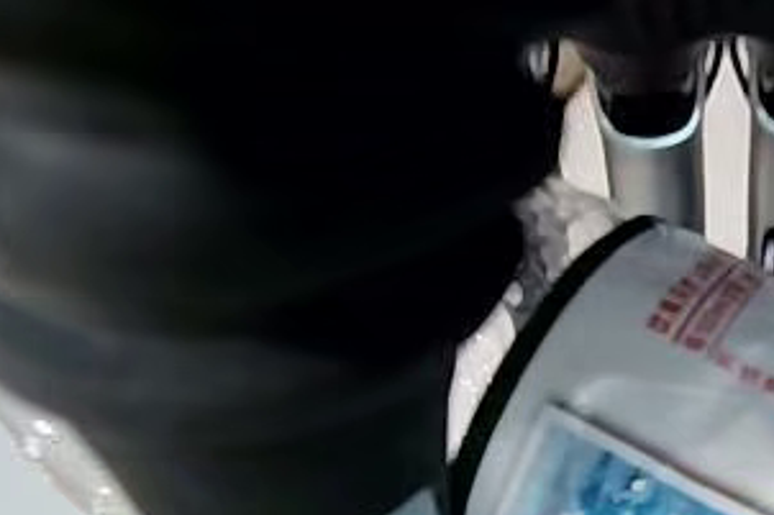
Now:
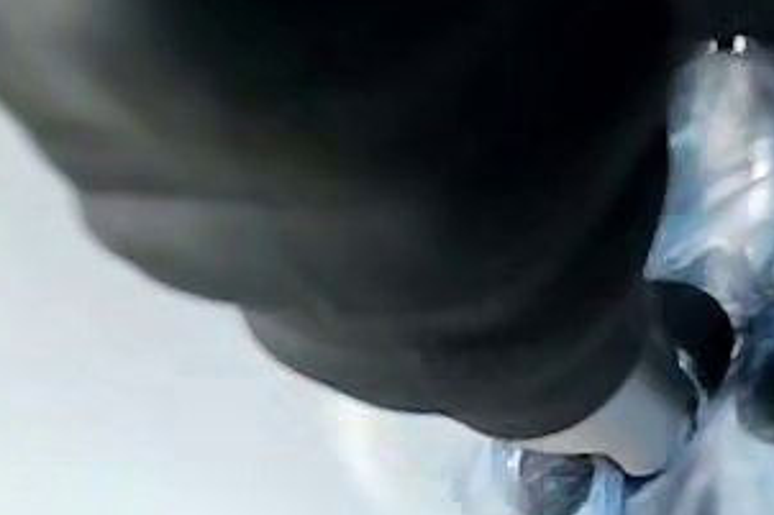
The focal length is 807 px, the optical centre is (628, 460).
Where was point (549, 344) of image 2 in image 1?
on the gripper
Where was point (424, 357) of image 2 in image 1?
on the gripper
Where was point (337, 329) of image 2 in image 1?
on the gripper
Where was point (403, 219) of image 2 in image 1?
on the gripper
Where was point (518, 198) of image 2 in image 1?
on the gripper
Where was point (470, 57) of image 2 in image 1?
on the gripper
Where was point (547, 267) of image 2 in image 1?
on the gripper
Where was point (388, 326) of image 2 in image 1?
on the gripper
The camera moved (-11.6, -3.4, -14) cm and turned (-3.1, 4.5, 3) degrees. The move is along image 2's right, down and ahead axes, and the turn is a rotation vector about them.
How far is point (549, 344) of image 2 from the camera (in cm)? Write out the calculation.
Same point in image 1: it moves with the camera, so can't triangulate
Depth ≈ 7.1 cm
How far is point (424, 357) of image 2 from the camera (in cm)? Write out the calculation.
Same point in image 1: it moves with the camera, so can't triangulate
Depth ≈ 6.6 cm
